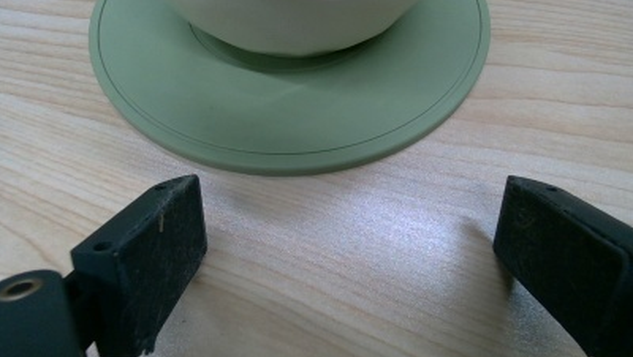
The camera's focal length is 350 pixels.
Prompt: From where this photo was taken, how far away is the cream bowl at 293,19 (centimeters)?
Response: 8.8cm.

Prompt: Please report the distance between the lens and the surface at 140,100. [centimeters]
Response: 12.0cm.

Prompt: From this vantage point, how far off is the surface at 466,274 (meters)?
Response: 0.095m.

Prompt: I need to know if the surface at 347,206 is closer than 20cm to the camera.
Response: Yes.

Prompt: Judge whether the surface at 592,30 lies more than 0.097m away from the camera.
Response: Yes.

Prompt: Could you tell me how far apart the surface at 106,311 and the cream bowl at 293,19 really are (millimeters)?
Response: 76mm.

